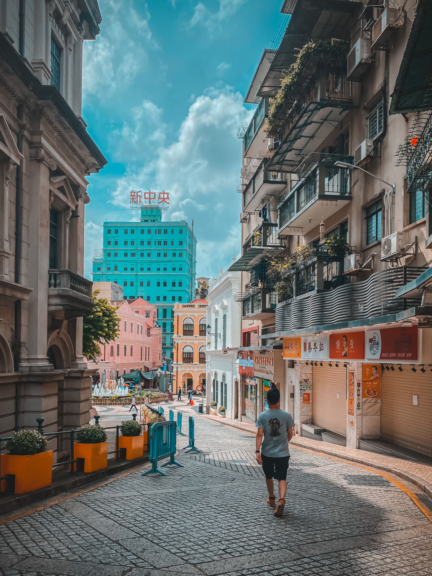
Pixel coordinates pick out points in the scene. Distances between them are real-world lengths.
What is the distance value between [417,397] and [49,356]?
11495mm

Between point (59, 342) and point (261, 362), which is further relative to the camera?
point (261, 362)

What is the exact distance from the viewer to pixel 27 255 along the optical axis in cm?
1412

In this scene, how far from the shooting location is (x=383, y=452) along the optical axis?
14484 mm

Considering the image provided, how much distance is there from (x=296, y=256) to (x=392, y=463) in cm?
1017

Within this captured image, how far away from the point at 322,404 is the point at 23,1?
57.1ft

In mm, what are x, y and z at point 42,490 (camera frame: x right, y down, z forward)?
(-2829, 3302, 8312)

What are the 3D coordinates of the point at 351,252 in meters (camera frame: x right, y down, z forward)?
(4.39, -1.16, 16.59)

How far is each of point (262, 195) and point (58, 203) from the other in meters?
13.8

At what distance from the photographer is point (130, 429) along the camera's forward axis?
12.4 meters

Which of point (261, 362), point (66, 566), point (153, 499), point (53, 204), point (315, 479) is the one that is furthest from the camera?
point (261, 362)

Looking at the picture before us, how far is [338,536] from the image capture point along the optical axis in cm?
634

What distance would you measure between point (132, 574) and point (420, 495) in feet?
19.4

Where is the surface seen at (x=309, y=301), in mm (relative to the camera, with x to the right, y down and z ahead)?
(3232, 452, 17609)

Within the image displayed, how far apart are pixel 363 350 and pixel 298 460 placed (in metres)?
3.72

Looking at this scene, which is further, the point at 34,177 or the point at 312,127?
the point at 312,127

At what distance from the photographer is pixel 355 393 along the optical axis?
53.3 ft

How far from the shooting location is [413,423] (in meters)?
14.1

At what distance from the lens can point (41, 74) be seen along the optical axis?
48.2ft

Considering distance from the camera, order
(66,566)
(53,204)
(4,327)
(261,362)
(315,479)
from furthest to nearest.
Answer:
(261,362)
(53,204)
(4,327)
(315,479)
(66,566)

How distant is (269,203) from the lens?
28.8 m

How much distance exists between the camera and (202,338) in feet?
222
